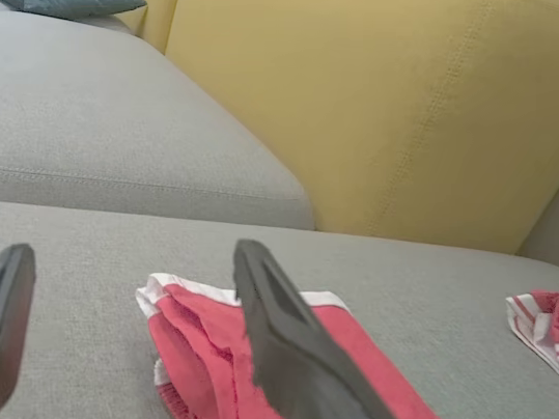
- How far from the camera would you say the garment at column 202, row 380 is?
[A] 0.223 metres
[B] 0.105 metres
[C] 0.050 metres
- A
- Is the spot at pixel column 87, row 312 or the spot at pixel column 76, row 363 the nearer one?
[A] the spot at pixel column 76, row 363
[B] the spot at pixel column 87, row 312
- A
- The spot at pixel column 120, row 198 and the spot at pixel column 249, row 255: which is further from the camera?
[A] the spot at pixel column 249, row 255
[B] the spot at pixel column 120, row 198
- B
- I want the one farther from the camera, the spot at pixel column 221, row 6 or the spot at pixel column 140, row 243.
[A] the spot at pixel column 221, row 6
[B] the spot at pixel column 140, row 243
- A
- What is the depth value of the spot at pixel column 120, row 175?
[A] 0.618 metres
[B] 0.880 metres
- A
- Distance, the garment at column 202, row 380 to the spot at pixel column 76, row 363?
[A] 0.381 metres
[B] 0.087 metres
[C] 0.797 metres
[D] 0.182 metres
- B
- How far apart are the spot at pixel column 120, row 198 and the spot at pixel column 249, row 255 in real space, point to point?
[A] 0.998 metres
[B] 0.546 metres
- B
